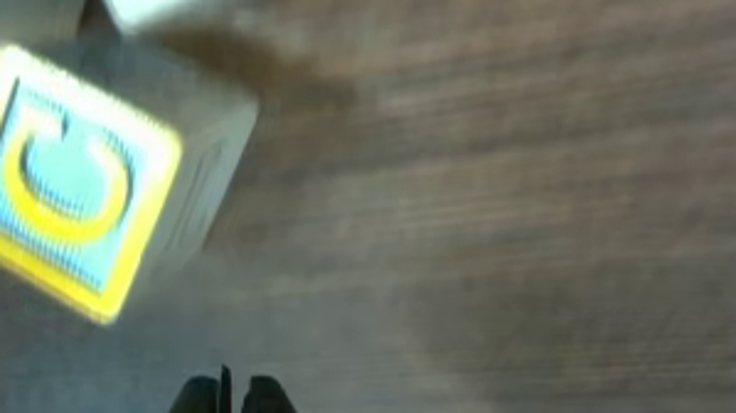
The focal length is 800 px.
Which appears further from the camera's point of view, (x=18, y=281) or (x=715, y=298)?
(x=18, y=281)

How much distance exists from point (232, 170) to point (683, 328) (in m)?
0.069

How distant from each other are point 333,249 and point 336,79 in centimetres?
2.7

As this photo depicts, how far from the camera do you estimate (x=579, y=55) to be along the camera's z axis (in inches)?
4.46

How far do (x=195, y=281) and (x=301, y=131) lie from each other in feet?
0.108

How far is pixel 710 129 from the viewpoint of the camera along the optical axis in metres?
0.113

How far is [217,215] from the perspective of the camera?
13.1cm

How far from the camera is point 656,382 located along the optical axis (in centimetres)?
12.5

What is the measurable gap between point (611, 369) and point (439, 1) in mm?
59

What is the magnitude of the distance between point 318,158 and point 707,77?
0.054 metres

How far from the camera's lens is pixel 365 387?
0.440 feet

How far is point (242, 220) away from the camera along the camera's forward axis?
0.130 m

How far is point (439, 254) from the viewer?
12.5cm

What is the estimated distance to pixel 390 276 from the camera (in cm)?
12.8

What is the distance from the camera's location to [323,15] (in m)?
0.118

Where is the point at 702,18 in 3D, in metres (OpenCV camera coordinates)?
(0.043, -0.025, 0.109)

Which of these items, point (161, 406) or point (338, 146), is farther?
point (161, 406)

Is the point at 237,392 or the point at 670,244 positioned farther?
the point at 237,392

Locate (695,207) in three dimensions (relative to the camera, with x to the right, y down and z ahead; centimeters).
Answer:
(4.3, 0.0, 11.7)

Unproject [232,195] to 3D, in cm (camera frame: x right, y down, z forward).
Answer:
(-2.2, -0.2, 12.9)
